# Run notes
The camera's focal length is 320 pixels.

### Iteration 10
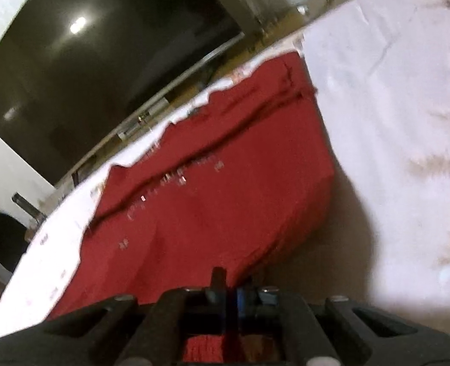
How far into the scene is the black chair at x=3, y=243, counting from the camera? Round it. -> about 210 centimeters
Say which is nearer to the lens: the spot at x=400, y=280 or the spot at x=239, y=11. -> the spot at x=400, y=280
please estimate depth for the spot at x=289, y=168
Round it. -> about 30 centimeters
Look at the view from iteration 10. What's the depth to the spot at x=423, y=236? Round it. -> about 17 centimeters
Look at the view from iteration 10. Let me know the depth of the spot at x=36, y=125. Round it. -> about 128 centimeters

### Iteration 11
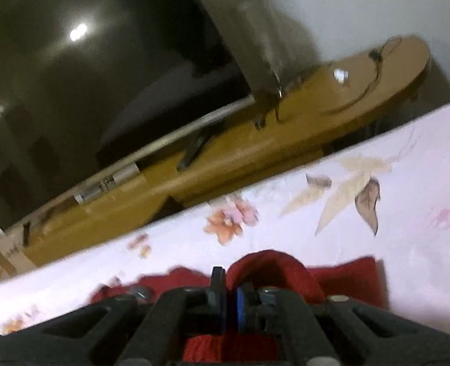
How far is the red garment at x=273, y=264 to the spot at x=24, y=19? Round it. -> about 93 centimeters
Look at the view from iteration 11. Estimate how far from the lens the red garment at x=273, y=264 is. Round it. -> about 15 centimeters
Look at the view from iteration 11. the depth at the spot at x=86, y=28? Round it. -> about 70 centimeters

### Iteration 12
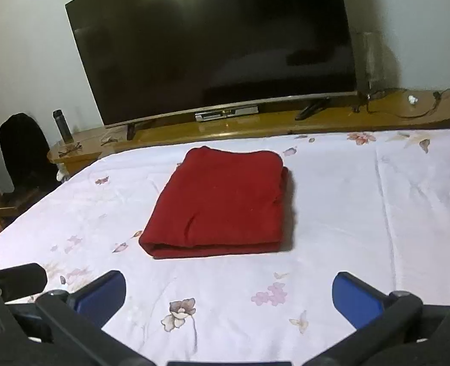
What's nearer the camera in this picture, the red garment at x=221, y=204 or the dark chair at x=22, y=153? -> the red garment
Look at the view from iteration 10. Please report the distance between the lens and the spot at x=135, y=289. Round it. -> about 32 centimeters
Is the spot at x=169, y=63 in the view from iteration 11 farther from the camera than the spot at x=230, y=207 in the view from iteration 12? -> yes
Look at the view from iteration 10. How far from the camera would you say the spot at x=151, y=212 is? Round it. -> about 43 centimeters
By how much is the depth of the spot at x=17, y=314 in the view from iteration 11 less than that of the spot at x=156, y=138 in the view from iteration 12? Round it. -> 89 centimeters
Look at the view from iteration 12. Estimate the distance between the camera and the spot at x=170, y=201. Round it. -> about 52 centimeters
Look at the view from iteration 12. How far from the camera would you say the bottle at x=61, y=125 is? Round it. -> about 175 centimeters
